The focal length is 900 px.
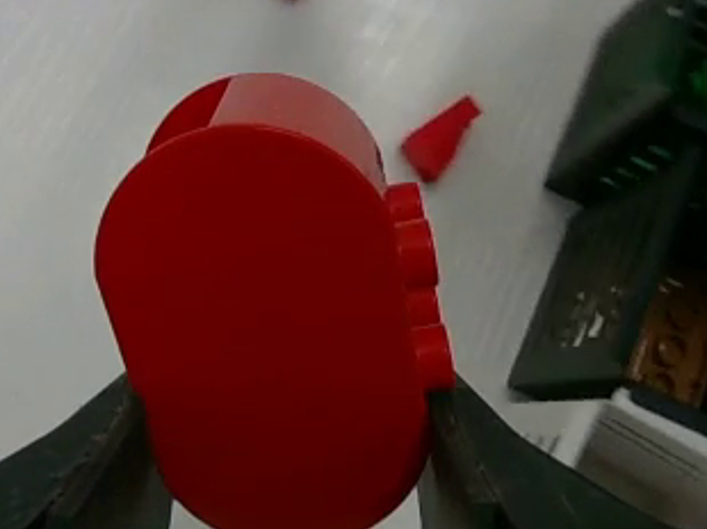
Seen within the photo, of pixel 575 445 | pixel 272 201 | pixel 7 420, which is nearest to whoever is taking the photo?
pixel 272 201

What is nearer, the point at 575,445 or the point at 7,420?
the point at 575,445

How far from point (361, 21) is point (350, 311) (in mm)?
266

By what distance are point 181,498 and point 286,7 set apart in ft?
0.874

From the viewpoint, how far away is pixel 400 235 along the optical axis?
120 mm

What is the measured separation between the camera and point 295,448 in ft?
0.422

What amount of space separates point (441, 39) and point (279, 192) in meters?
0.273

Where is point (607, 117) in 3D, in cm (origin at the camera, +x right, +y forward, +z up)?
(8.8, 31.2, 5.1)

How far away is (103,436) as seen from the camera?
0.109 metres

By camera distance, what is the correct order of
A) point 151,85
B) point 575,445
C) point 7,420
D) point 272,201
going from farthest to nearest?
point 151,85 > point 7,420 > point 575,445 > point 272,201

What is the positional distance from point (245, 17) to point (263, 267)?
263mm

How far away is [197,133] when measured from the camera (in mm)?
107

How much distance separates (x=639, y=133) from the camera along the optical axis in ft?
0.926

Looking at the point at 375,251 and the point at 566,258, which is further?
the point at 566,258

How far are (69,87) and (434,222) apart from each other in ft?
0.495

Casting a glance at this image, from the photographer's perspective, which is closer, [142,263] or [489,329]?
[142,263]

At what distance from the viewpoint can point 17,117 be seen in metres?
0.339

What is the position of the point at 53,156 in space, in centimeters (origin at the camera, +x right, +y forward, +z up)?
(-11.4, 33.8, 4.1)

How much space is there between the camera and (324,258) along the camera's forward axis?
0.116 metres

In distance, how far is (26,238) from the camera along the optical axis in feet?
1.088

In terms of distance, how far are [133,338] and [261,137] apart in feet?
0.110

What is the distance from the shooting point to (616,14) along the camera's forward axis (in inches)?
15.00

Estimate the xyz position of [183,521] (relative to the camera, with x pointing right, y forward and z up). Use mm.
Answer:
(-62, 324, -94)
